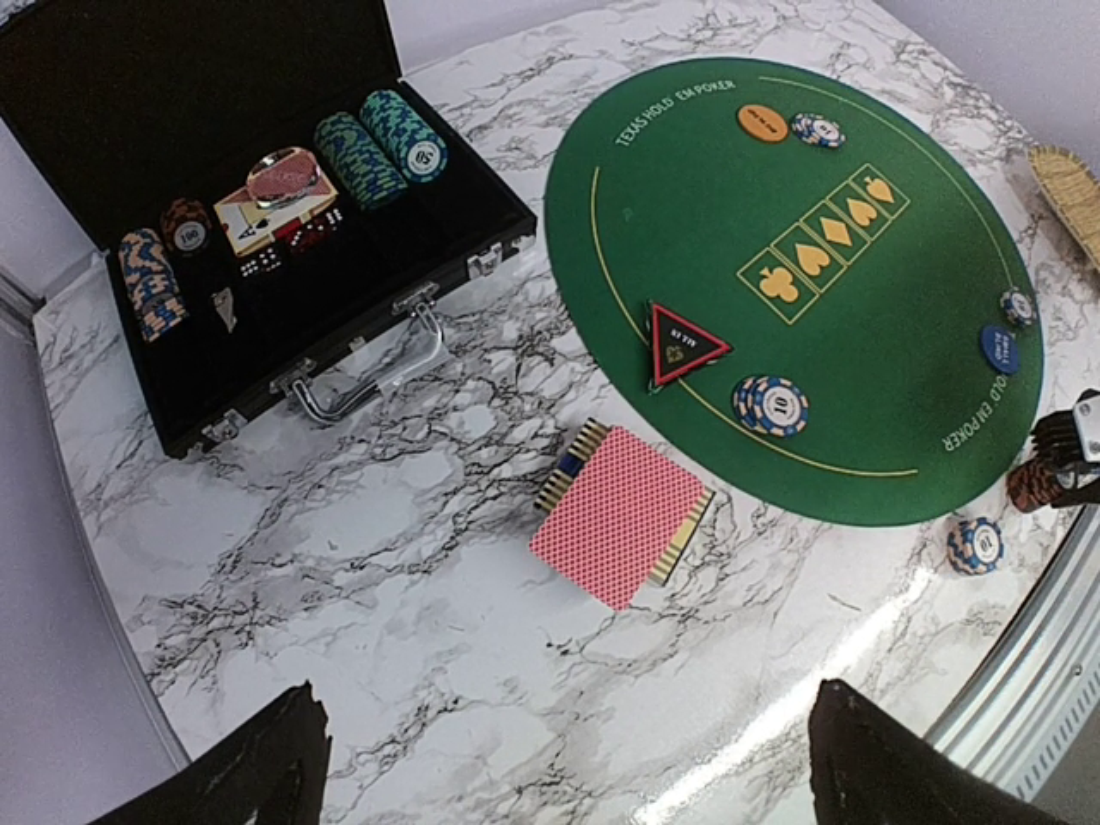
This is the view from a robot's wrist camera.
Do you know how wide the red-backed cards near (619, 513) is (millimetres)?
63 millimetres.
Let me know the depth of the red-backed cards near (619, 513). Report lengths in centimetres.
31.6 centimetres.
